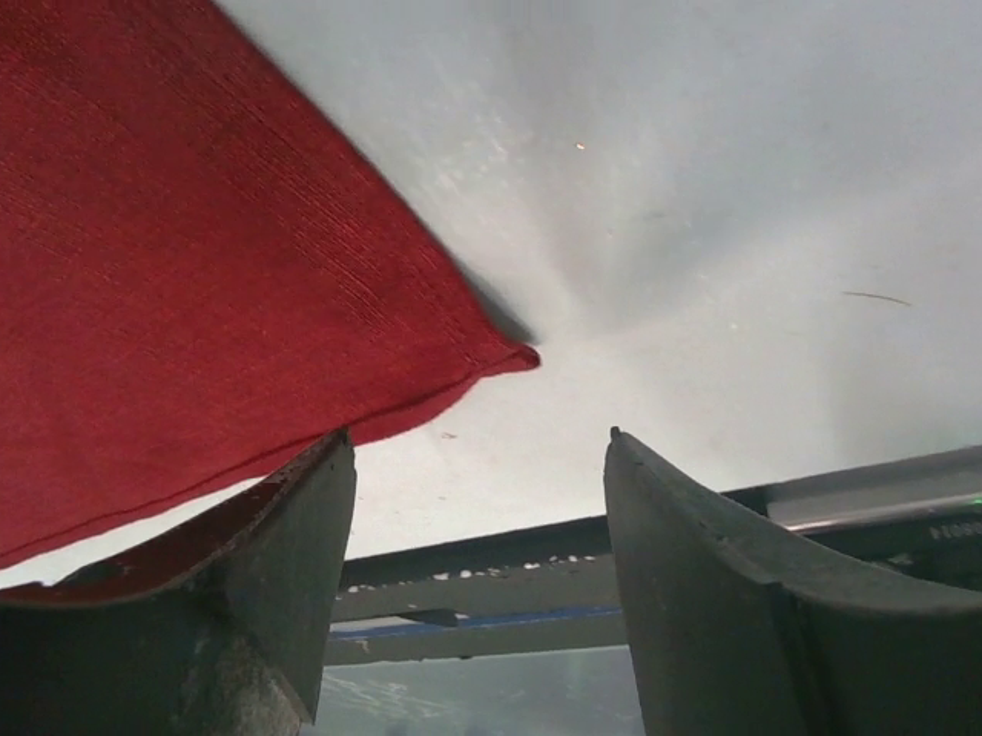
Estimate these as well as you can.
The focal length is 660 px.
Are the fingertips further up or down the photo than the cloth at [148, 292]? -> Down
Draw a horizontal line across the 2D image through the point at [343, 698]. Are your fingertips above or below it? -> Above
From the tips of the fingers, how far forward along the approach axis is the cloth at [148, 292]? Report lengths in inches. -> 1.3 inches
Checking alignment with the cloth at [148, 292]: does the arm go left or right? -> Left
